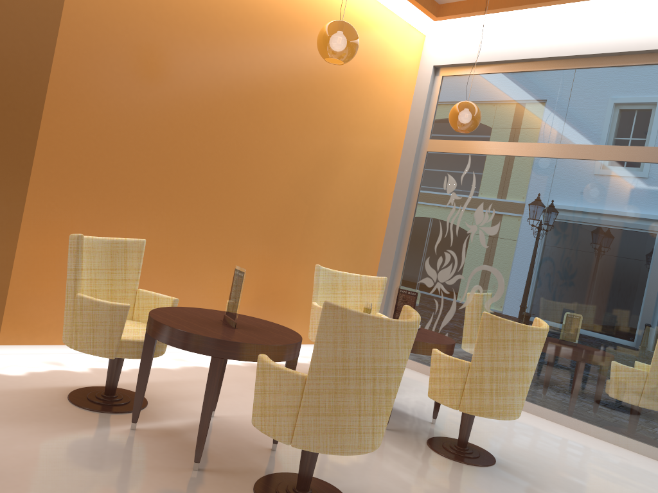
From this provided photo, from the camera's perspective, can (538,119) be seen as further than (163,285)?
Yes

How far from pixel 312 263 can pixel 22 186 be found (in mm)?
2936

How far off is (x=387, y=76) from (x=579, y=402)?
391 centimetres

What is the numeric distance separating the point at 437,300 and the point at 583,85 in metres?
2.63

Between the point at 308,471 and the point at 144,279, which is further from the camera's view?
the point at 144,279

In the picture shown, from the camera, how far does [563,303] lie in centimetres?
542

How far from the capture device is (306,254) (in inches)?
234

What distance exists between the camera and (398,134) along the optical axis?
6725 mm

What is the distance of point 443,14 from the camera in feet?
20.1

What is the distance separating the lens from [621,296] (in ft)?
16.7

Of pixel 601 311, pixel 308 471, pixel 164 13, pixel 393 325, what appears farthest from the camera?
pixel 601 311

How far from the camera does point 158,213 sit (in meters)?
4.64

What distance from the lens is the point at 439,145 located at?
259 inches

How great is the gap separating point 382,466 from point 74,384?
6.74 feet

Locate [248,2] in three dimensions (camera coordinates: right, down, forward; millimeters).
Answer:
(-701, -2118, 4950)

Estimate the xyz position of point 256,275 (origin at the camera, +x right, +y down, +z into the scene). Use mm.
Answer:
(-703, 282, 5495)

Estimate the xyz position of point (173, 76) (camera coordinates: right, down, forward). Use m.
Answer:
(-1.24, -1.36, 4.55)

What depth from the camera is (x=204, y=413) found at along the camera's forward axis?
2.84 meters

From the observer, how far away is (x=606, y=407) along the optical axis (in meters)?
5.06

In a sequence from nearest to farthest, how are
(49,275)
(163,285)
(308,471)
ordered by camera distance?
(308,471) → (49,275) → (163,285)

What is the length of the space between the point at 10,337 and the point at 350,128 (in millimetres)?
3777

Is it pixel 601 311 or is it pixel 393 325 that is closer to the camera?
pixel 393 325

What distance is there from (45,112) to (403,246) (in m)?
4.10
